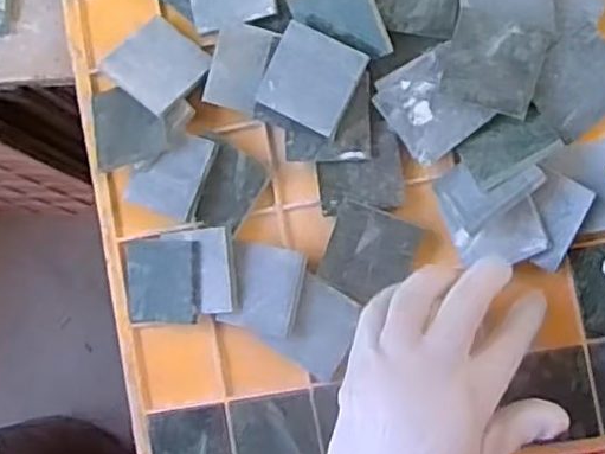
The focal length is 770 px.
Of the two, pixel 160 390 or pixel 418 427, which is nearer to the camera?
pixel 418 427

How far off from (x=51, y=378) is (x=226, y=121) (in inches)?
29.27

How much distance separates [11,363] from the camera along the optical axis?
1.109 m

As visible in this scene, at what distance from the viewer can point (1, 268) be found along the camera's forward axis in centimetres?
113.7

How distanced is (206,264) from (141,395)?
94 mm

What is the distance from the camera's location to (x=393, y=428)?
0.364 meters

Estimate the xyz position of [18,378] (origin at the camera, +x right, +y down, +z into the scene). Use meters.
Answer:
(-0.384, 0.207, 1.105)

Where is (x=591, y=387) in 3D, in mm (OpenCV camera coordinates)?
(157, 87, 406)

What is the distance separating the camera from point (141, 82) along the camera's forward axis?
47.4 centimetres

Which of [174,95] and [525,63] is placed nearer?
[525,63]

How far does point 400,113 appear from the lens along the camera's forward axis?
0.427 metres

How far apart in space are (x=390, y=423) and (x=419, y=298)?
62 millimetres

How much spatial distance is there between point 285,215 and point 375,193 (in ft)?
0.193

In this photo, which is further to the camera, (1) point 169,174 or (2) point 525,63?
(1) point 169,174

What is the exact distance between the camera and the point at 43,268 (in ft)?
3.711

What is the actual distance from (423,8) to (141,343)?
26.3 cm

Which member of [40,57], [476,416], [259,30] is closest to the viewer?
[476,416]

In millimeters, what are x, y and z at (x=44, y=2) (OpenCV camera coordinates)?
(-169, -149, 529)

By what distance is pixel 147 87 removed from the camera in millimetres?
473

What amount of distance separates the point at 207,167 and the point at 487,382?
0.207m

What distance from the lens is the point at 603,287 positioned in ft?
1.318

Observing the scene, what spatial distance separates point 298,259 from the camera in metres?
0.450

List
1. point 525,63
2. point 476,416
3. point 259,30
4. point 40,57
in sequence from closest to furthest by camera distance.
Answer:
point 476,416
point 525,63
point 259,30
point 40,57
